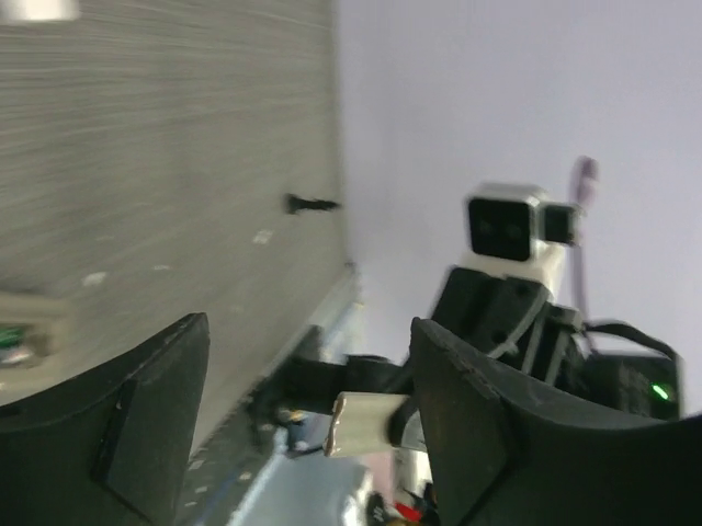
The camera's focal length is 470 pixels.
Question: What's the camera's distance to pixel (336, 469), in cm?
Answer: Somewhere near 81.0 centimetres.

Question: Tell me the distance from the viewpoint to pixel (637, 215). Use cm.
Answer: Maybe 69.3 centimetres.

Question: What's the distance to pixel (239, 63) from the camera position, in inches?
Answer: That's 17.4 inches.

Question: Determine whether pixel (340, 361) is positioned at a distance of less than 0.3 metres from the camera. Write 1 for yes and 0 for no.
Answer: 0

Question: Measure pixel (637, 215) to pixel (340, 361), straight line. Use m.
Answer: That's roughly 0.491 metres.

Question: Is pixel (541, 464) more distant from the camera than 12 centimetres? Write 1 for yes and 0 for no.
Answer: 0

